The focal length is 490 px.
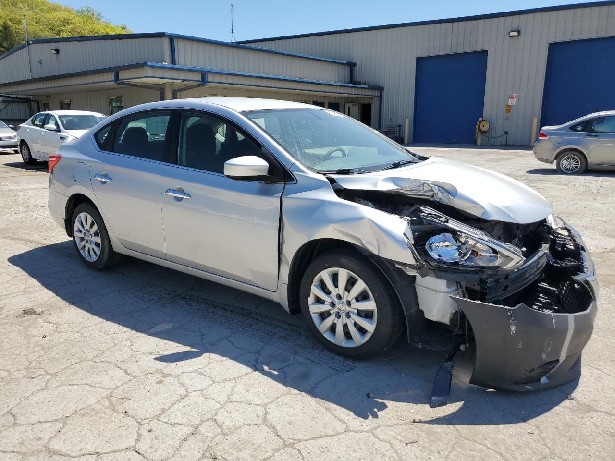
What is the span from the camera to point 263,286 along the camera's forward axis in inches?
142

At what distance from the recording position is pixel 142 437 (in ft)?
8.27

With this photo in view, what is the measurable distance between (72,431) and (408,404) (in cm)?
183

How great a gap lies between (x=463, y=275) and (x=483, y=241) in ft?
0.77

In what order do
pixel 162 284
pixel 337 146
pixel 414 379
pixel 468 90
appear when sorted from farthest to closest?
pixel 468 90 → pixel 162 284 → pixel 337 146 → pixel 414 379

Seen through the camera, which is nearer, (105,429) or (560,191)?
(105,429)

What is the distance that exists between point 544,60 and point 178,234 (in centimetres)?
2321

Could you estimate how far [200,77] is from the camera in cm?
1733

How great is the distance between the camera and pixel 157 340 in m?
3.58

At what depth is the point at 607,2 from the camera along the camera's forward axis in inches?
804

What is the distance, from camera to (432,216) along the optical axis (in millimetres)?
3031

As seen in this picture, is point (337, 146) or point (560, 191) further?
point (560, 191)

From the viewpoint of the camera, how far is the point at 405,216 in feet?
10.2

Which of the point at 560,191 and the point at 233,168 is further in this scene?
the point at 560,191

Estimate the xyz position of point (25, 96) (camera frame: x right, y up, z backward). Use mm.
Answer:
(-16240, 7739, -28234)

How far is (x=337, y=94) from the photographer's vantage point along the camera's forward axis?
81.6ft

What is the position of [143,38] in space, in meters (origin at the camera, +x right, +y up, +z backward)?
(-6.31, 7.38, -18.84)

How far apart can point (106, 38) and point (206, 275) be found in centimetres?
2004

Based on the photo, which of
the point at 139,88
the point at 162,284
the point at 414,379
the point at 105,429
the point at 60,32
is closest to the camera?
the point at 105,429

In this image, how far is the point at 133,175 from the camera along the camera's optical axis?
4.33m

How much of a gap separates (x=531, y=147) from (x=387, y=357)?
22.5 meters

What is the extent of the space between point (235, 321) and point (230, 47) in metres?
18.4

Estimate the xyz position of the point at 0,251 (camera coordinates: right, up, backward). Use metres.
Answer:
(-3.66, -0.26, -5.84)
